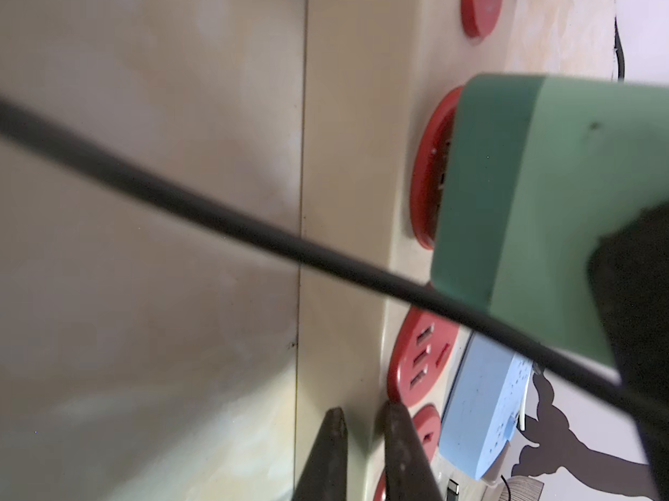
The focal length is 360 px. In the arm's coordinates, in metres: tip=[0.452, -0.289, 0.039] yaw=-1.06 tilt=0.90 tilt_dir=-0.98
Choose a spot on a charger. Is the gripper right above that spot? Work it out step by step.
Charger: at (622, 183)
Going straight down, the gripper lands at: (313, 397)
Gap right in the picture ~ 0.010 m
Gap up in the picture ~ 0.068 m
Picture right, in the arm's axes = (cos(yaw), sin(yaw)) = (cos(-1.06), sin(-1.06)) = (0.489, -0.872)
Picture up, in the arm's axes = (-sin(yaw), cos(yaw)) = (0.872, 0.489)
Move = gap right * picture right + gap up * picture up = 0.010 * (0.489, -0.872) + 0.068 * (0.872, 0.489) = (0.064, 0.025) m
Target = tip + move = (0.452, -0.289) + (0.064, 0.025) = (0.516, -0.264) m
Length of the move = sqrt(0.064**2 + 0.025**2) = 0.069 m
Lined up (within 0.02 m)? 0.069 >= 0.02, so no
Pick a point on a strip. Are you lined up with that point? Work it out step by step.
Strip: at (353, 138)
Going straight down, the gripper lands at: (313, 397)
Gap right in the picture ~ 0.007 m
Gap up in the picture ~ 0.070 m
Picture right, in the arm's axes = (cos(yaw), sin(yaw)) = (cos(-1.06), sin(-1.06)) = (0.489, -0.872)
Picture up, in the arm's axes = (-sin(yaw), cos(yaw)) = (0.872, 0.489)
Move = gap right * picture right + gap up * picture up = 0.007 * (0.489, -0.872) + 0.070 * (0.872, 0.489) = (0.064, 0.028) m
Target = tip + move = (0.452, -0.289) + (0.064, 0.028) = (0.516, -0.261) m
Length of the move = sqrt(0.064**2 + 0.028**2) = 0.070 m
Lined up (within 0.02 m)? 0.070 >= 0.02, so no
